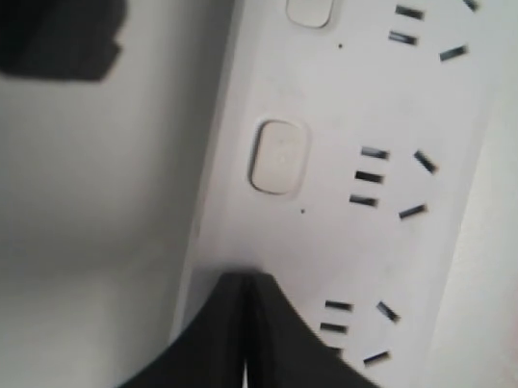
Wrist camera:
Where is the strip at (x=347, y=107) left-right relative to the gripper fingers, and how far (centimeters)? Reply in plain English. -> Roughly 2.5 centimetres to the right.
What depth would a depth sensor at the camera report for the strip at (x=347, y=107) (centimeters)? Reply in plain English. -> I'd estimate 11.4 centimetres.
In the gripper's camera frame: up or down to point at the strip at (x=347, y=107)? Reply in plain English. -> Go up.
